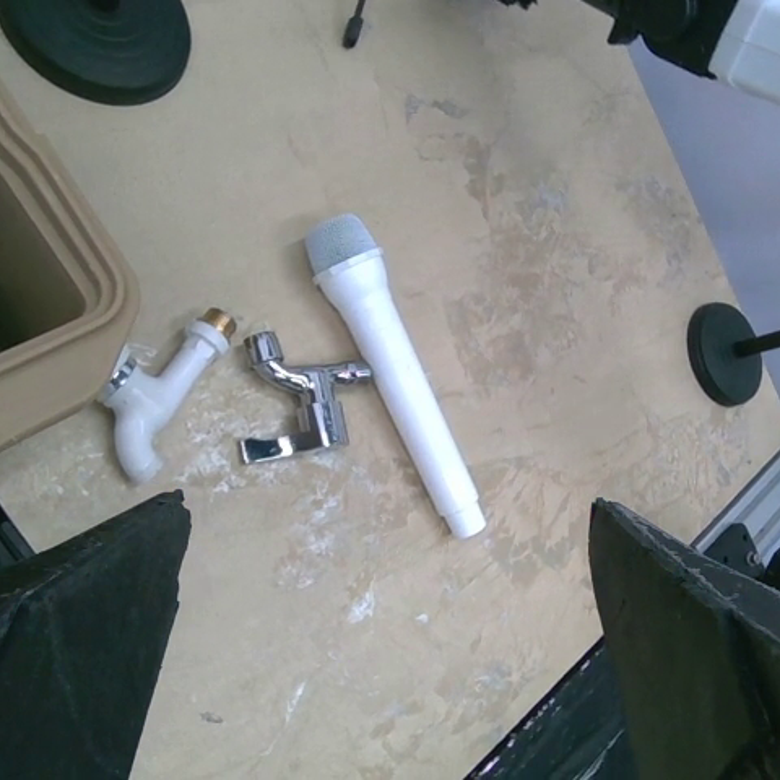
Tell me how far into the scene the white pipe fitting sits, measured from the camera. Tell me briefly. Around 37.9 cm.
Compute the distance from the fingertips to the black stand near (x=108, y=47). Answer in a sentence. I estimate 39.9 cm.
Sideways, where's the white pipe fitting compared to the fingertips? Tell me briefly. 14.7 cm to the left, roughly.
